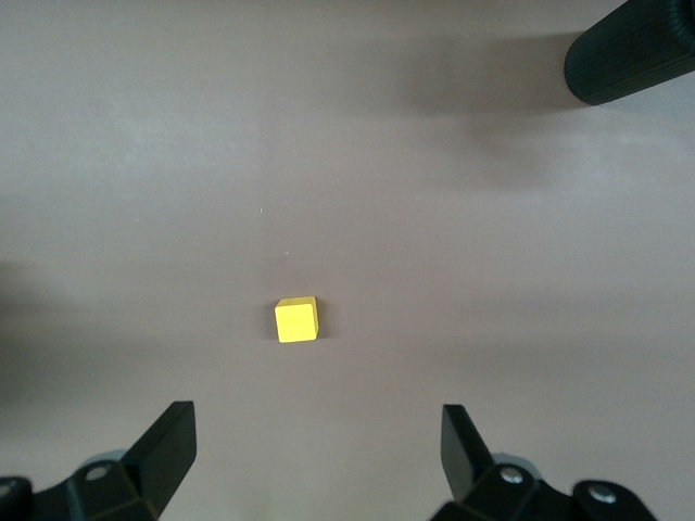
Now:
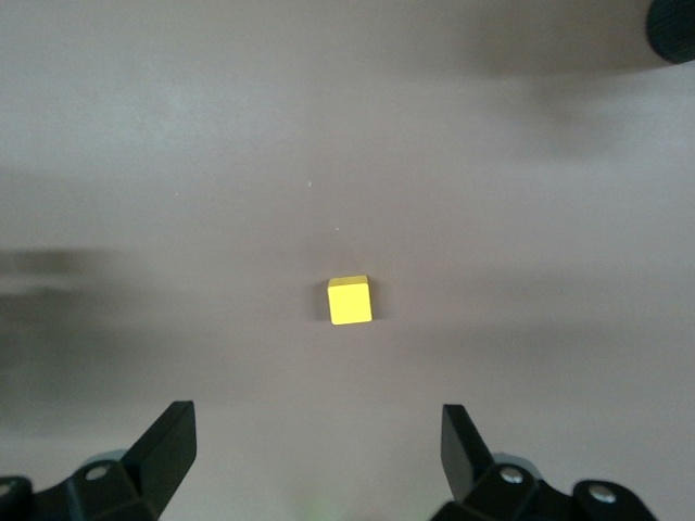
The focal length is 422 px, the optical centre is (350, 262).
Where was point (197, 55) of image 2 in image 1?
[156, 94]
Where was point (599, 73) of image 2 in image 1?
[525, 112]
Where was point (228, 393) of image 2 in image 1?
hidden
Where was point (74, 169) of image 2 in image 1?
[41, 196]
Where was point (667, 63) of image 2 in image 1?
[585, 104]
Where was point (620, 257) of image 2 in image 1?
[551, 280]
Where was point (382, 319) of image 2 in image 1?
[331, 338]
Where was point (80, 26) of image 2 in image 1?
[50, 67]
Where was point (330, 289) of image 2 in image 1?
[277, 309]
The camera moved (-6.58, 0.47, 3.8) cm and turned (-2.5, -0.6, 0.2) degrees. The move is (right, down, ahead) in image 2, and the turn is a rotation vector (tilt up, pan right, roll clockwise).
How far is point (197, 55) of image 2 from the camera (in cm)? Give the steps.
In image 1: (156, 94)
Lens distortion: small
Without the rotation = (156, 94) rotated by (2.5, 0.6, -0.2) degrees = (157, 74)
Parallax in x = 157 - 197 = -40 px
Pixels from centre = 157 - 350 = -193 px
Depth = (focal length * move right - pixels from centre * move ahead) / parallax = (422 * (-6.58) - (-193) * 3.8) / (-40) = (-2776.76 - (-733.4)) / (-40) = -2043.36 / (-40) = 51.1 cm
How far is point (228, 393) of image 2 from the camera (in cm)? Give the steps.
In image 1: hidden, so can't triangulate
Depth: about 59.6 cm
